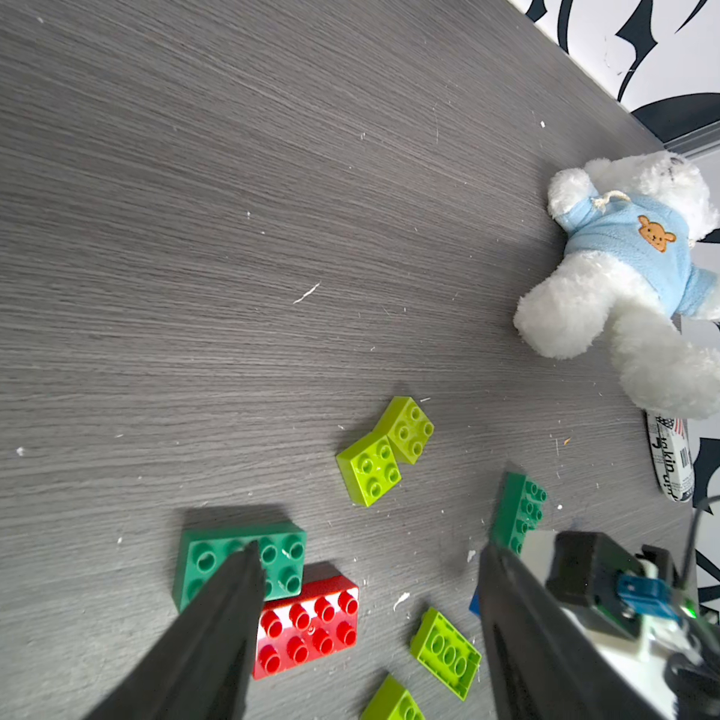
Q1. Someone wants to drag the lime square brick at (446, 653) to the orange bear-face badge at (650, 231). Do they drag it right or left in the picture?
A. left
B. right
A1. B

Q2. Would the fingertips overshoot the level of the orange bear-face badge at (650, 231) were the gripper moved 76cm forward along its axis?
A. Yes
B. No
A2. A

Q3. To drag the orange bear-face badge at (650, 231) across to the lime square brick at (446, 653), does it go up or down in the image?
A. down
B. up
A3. A

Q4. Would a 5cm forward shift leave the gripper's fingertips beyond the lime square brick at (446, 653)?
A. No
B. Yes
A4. A

